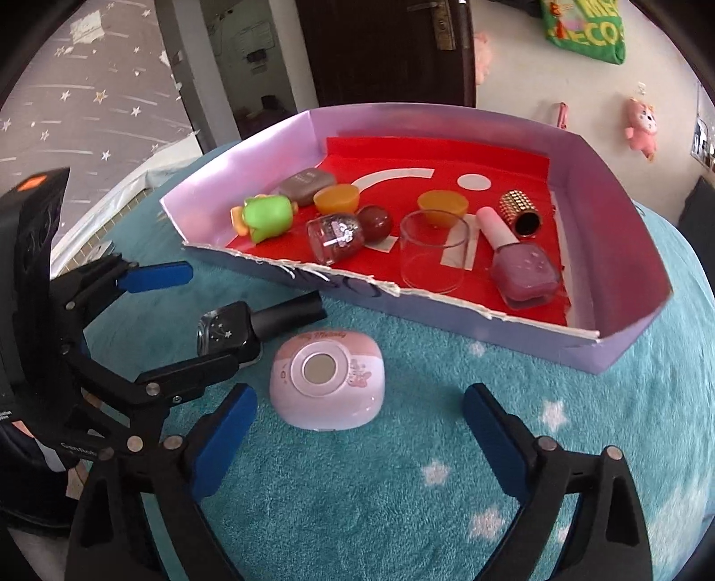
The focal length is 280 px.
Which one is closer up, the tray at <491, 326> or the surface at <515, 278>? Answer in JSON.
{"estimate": "tray at <491, 326>"}
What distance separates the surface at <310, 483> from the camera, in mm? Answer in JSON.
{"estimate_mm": 99}
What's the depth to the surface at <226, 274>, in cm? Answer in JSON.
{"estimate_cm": 19.4}
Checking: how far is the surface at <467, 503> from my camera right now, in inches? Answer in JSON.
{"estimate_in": 3.3}
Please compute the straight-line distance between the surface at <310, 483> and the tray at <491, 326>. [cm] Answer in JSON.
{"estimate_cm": 10.2}
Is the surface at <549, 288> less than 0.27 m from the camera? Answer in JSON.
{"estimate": true}
